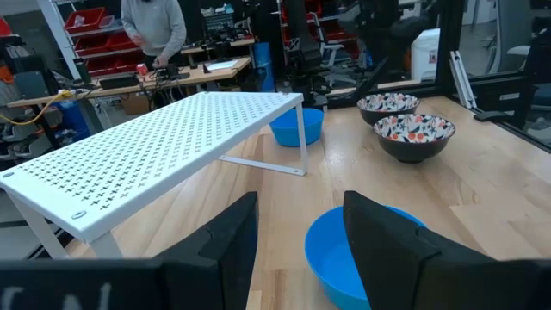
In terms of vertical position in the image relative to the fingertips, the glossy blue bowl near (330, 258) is further down.
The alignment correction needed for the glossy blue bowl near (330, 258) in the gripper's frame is 0.04 m right and 0.15 m down.
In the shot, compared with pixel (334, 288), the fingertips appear higher.
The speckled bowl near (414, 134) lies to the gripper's right.
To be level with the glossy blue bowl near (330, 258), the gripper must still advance 0.14 m.
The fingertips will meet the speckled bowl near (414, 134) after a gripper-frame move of 0.22 m right, 0.07 m down and 0.37 m forward.
